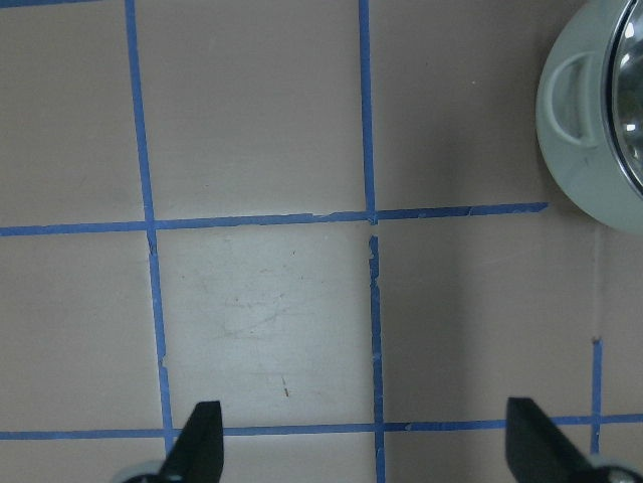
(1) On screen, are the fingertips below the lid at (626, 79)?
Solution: Yes.
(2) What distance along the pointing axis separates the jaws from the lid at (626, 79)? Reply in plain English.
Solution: The remaining forward travel before the fingers are even with the lid at (626, 79) is 212 mm.
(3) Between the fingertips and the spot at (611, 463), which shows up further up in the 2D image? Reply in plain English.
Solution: In the 2D image, the fingertips appear further up.
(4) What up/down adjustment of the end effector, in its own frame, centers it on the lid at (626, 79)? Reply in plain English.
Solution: The up/down move of the end effector in its own frame that lines it up with the lid at (626, 79) is 161 mm up.
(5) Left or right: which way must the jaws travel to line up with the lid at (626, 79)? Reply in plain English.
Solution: The lid at (626, 79) is positioned to the gripper's right.
